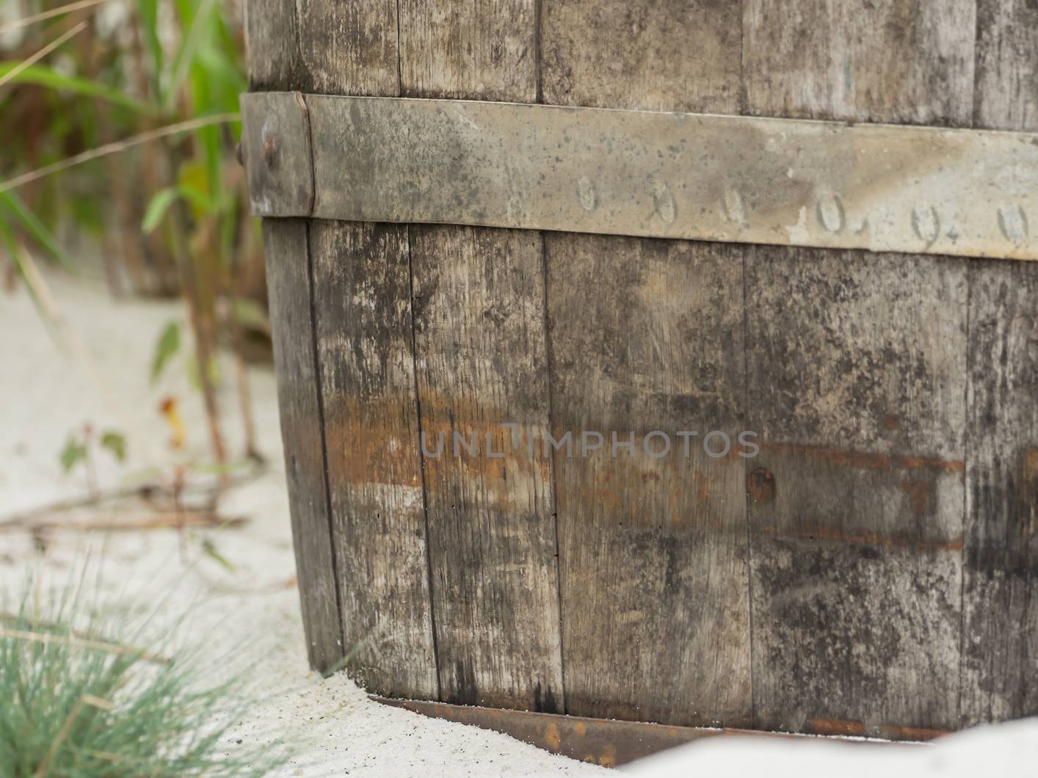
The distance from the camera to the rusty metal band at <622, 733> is 0.75 metres.
